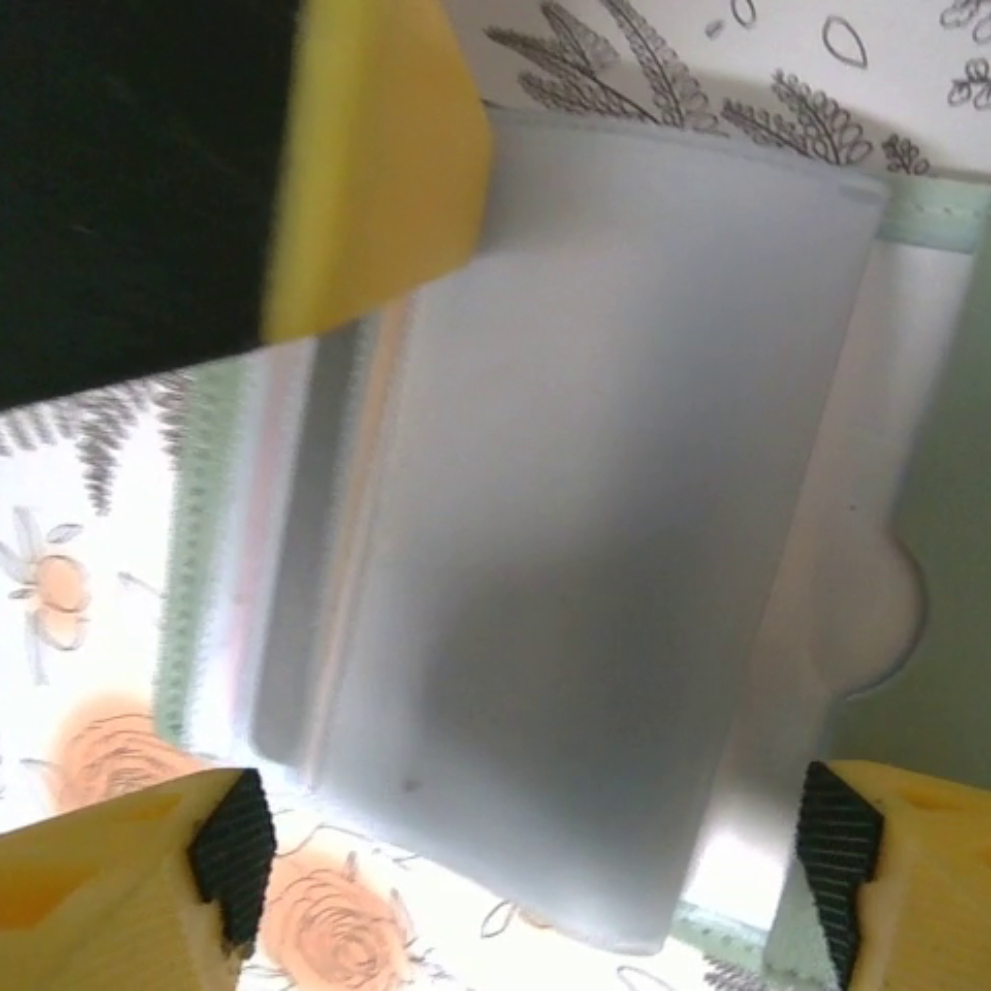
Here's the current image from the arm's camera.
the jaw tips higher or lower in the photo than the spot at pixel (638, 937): higher
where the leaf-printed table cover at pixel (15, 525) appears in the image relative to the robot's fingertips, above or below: above
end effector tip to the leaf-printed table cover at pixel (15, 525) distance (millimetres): 111
